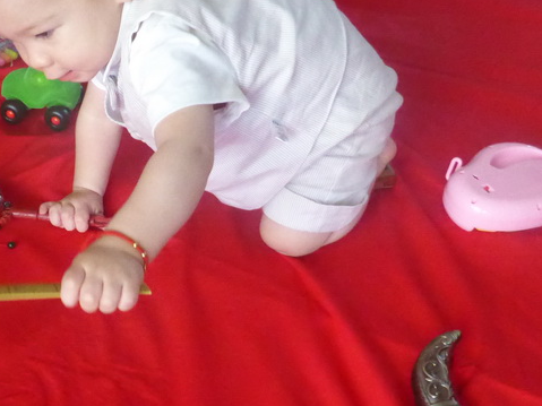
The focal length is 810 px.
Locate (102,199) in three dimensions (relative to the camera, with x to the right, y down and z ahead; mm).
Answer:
(-218, -4, 1030)

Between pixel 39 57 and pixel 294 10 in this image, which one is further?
pixel 294 10

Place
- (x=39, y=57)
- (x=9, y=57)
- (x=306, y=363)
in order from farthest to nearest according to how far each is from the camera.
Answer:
1. (x=9, y=57)
2. (x=306, y=363)
3. (x=39, y=57)

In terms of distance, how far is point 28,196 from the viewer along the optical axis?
1.05 meters

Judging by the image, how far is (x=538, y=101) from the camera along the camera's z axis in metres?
1.25

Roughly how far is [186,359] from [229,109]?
0.27 m

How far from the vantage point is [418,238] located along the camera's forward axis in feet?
3.34

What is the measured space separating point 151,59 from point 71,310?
1.07 feet

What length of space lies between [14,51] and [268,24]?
592 millimetres

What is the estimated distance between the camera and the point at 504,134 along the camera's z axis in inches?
47.1

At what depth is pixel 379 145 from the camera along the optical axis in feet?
3.20

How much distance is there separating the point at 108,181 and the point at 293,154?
0.28 meters

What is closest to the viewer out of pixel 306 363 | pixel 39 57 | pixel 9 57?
pixel 39 57

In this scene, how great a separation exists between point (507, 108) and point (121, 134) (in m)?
0.57

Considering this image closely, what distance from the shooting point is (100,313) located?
2.95 feet

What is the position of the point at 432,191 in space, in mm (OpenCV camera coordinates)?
(207, -15, 1095)

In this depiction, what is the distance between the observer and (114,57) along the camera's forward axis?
78cm

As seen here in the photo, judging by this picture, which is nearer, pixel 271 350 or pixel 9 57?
pixel 271 350

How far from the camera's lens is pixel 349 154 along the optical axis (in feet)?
3.07

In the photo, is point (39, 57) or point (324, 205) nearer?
point (39, 57)

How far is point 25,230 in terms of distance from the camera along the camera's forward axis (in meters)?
0.99

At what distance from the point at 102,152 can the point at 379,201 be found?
36 centimetres

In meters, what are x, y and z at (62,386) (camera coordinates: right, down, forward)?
(-0.22, 0.19, 0.82)
